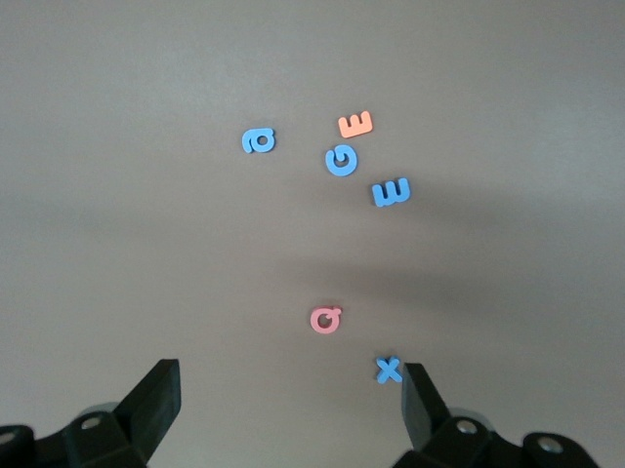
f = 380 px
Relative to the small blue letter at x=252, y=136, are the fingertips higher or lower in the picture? lower
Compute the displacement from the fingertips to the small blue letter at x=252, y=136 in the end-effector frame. 55 millimeters to the left; 146 millimeters up; 240 millimeters forward
